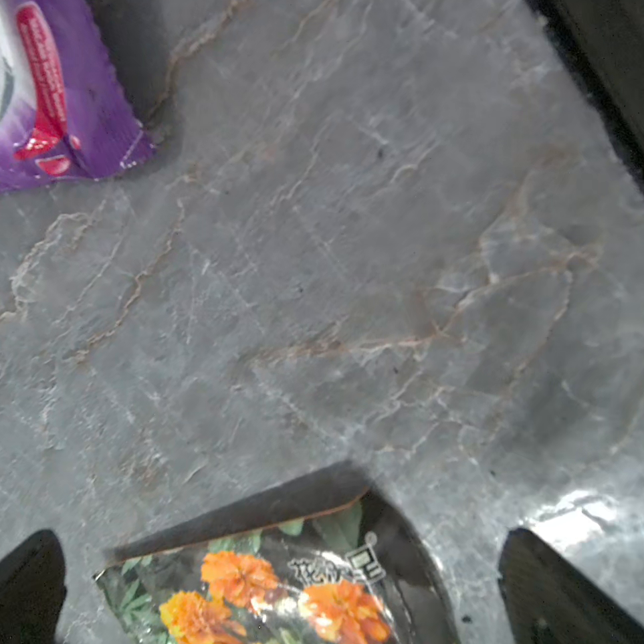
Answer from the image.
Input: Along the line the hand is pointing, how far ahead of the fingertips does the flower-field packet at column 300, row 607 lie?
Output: 1.7 centimeters
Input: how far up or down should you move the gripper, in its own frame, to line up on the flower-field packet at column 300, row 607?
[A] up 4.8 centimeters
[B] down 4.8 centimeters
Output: B
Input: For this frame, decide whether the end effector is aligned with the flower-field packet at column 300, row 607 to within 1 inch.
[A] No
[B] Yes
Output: A
